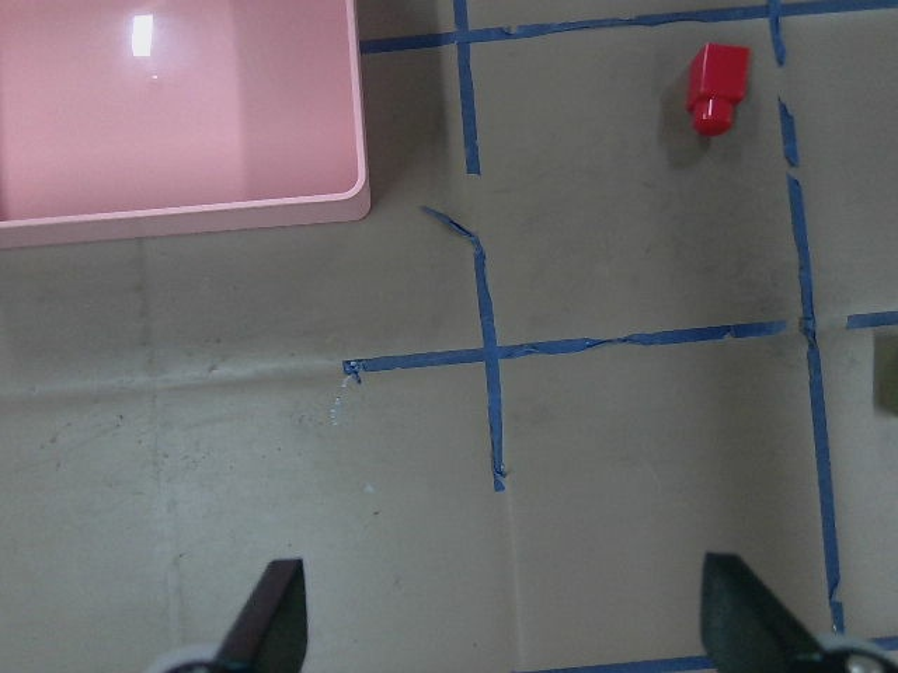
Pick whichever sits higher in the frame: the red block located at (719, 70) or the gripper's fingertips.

The red block located at (719, 70).

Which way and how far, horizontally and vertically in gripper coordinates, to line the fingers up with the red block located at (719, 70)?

0.174 metres to the right, then 0.210 metres up.

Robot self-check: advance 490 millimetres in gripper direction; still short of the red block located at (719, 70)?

No.

